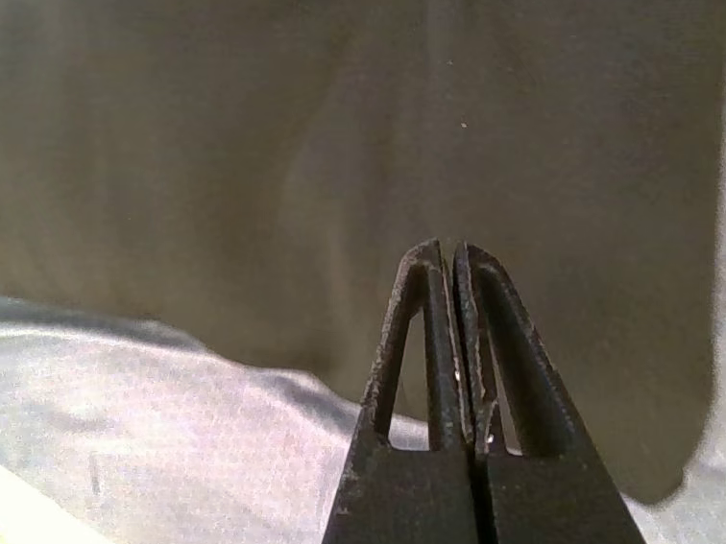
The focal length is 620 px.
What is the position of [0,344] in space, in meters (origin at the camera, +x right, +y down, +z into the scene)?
(-0.215, 0.044, 0.379)

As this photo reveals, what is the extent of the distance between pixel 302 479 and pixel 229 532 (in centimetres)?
6.6

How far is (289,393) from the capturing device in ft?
0.951

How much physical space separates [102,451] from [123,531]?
0.186ft

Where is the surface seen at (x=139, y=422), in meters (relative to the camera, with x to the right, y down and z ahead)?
(-0.120, 0.082, 0.341)

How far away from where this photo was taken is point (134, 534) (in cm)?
37.6

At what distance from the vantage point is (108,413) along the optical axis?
35.0 centimetres

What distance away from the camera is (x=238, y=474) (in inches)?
12.54

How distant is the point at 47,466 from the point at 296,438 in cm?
19.6

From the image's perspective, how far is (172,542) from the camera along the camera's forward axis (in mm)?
361

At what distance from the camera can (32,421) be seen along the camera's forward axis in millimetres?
386

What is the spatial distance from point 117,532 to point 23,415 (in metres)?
0.092

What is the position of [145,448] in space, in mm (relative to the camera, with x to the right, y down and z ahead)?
(-119, 97, 345)

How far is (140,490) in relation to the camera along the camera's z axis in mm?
359

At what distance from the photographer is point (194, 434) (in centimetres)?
32.4

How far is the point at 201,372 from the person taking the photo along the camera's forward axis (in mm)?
312
